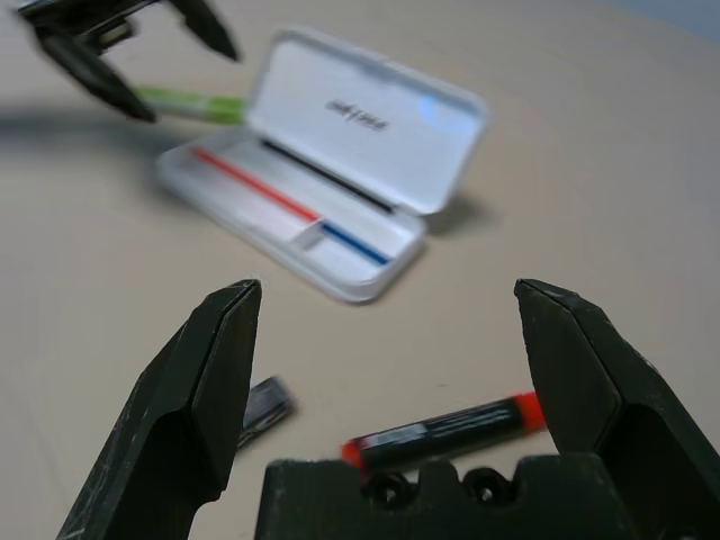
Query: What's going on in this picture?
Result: Dark gripper fingers hover over a beige tabletop holding an open white case, a black marker-like object with red ends, and a few other small items.
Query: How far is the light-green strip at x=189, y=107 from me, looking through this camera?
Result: about 15.6 inches
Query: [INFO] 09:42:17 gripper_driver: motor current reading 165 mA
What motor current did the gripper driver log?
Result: 165 mA
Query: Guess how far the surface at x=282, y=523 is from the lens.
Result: about 2.1 inches
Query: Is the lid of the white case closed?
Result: No, the lid is standing open.
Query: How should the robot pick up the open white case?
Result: Grip it gently by the edge of its base and keep it level so the things inside don't fall out.
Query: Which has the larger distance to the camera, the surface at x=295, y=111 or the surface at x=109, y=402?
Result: the surface at x=295, y=111
